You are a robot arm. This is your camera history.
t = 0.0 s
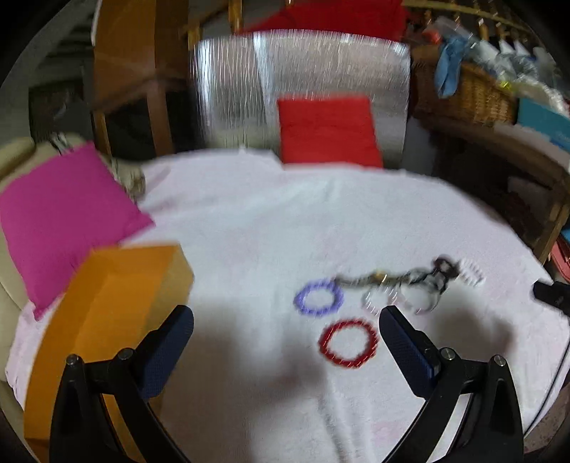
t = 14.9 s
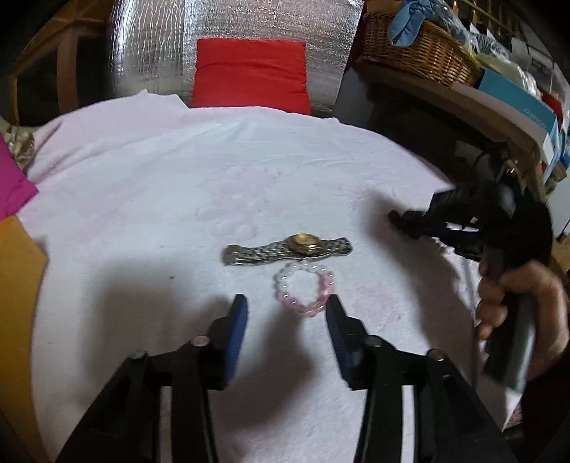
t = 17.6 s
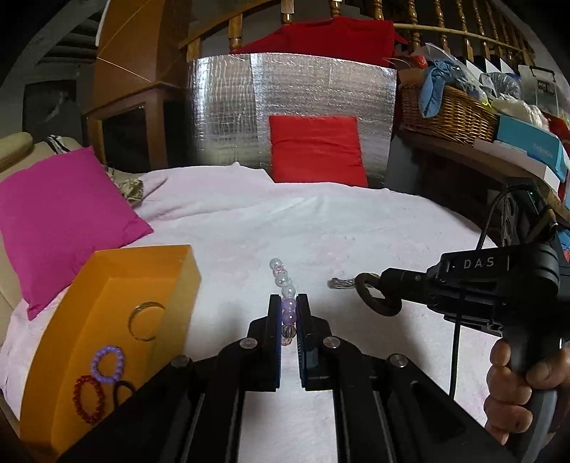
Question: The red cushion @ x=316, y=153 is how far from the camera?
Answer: Somewhere near 833 millimetres.

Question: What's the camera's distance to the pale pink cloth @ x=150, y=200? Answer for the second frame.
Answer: The camera is 204 millimetres from the pale pink cloth @ x=150, y=200.

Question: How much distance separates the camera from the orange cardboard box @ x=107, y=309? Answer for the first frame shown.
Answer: I'd say 243 millimetres.

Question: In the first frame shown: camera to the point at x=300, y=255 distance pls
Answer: Roughly 336 millimetres.

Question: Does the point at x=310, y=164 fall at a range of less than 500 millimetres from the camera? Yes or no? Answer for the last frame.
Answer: No

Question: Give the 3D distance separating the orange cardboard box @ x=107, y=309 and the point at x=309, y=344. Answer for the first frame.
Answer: I get 301 millimetres.

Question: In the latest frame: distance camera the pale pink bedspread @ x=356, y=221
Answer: Its depth is about 498 millimetres.

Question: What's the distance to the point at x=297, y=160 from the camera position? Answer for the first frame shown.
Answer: Roughly 755 millimetres from the viewpoint.

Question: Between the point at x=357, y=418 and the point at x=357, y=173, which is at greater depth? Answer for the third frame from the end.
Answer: That's the point at x=357, y=173.

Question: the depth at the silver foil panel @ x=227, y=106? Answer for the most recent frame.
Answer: It's about 858 millimetres away.

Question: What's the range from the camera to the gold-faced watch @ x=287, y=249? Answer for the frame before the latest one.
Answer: Approximately 181 millimetres.

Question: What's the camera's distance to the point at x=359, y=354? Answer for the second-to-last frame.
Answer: Depth: 70 millimetres.

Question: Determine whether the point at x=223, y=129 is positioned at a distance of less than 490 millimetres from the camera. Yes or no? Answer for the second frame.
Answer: Yes

